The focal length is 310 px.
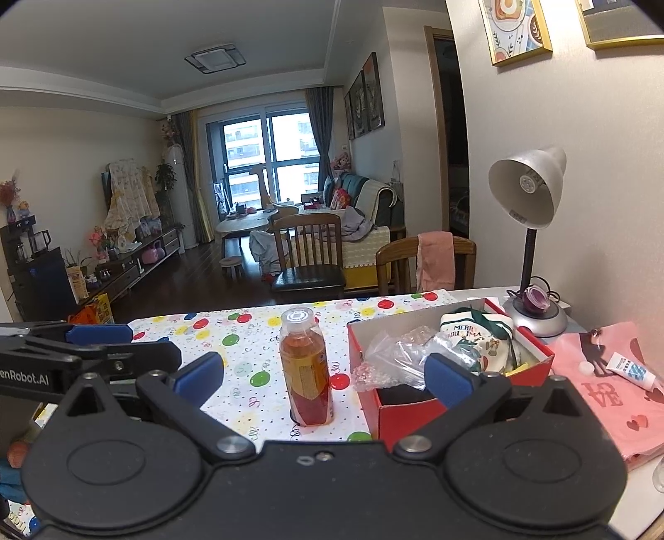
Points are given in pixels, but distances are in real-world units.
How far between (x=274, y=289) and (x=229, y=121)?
13.092 feet

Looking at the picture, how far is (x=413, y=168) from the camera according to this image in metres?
2.075

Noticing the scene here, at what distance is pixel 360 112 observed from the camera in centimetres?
315.6

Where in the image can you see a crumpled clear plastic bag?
(394, 362)

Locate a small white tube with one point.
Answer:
[631, 370]

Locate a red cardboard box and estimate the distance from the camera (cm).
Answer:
(409, 411), 33.6 cm

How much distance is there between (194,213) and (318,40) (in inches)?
126.94

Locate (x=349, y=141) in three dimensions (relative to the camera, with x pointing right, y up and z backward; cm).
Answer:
(37.2, 216.8, -438.2)

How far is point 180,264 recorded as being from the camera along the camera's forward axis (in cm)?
396.5

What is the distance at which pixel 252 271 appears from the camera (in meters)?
3.406

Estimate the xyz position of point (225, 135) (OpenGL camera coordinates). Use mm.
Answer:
(-1643, 2452, -4559)

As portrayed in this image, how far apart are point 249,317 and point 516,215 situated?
67.8cm

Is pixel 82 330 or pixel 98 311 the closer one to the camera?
pixel 82 330

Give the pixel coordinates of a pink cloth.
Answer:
(610, 386)

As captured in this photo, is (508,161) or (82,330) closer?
(82,330)

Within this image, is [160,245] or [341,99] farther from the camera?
[341,99]

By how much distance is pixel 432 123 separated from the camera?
1939 mm

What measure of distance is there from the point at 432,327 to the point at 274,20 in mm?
3089

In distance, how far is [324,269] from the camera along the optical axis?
6.599 feet

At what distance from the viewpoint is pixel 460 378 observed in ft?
0.317

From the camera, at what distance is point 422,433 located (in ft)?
0.198

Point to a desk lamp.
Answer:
(529, 233)
